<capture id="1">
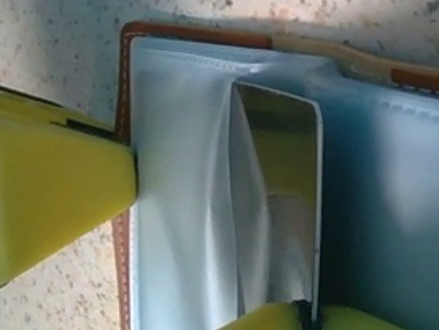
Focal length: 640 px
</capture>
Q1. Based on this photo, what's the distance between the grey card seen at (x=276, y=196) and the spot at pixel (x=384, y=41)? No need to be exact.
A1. approximately 3 cm

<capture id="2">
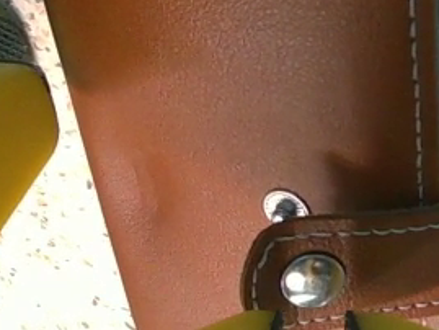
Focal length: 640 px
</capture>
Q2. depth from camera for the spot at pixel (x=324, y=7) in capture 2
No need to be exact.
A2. approximately 8 cm

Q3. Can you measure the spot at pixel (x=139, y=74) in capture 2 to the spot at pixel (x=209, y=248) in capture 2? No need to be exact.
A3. approximately 4 cm

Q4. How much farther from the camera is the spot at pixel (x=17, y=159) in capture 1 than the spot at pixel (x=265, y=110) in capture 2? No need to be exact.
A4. 4 cm

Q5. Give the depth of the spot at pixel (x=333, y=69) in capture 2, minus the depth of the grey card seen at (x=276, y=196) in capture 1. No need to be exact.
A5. -2 cm

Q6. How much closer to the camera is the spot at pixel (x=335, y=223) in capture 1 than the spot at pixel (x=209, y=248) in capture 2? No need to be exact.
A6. 2 cm

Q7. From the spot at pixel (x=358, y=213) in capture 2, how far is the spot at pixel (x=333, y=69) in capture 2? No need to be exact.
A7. approximately 2 cm

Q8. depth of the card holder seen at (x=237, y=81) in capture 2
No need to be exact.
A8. approximately 10 cm

